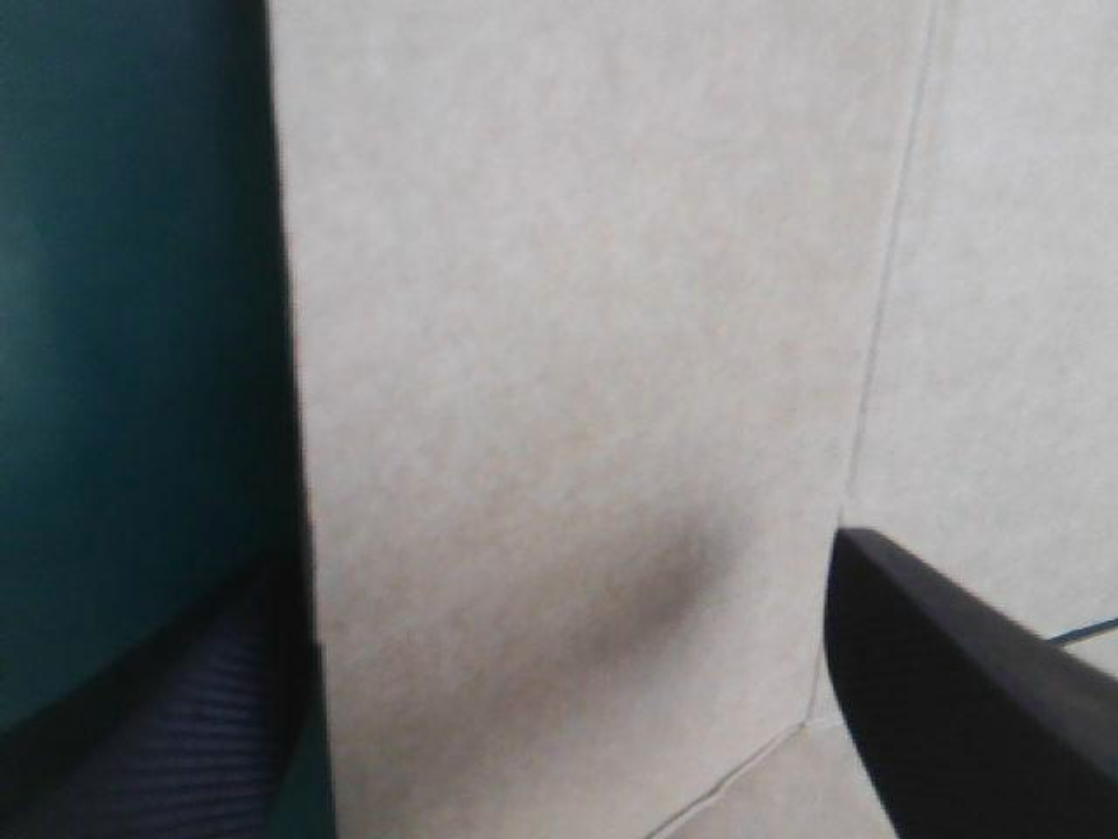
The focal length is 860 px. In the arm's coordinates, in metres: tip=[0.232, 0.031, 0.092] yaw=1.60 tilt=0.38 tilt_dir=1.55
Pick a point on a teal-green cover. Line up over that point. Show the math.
Teal-green cover: pixel (123, 263)
Going straight down, the gripper lands at: (563, 603)
Gap right in the picture ≈ -0.047 m
Gap up in the picture ≈ 0.050 m
Picture right, in the arm's axes = (cos(yaw), sin(yaw)) = (cos(1.60), sin(1.60)) = (-0.029, 1.000)
Picture up, in the arm's axes = (-sin(yaw), cos(yaw)) = (-1.000, -0.029)
Move = gap right × picture right + gap up × picture up = -0.047 × (-0.029, 1.000) + 0.050 × (-1.000, -0.029) = (-0.049, -0.048) m
Target = tip + move = (0.232, 0.031) + (-0.049, -0.048) = (0.183, -0.017) m
Distance to move = √((-0.049)² + (-0.048)²) = 0.069 m
Lined up to begin with (within 0.02 m)? 0.069 ≥ 0.02, so no
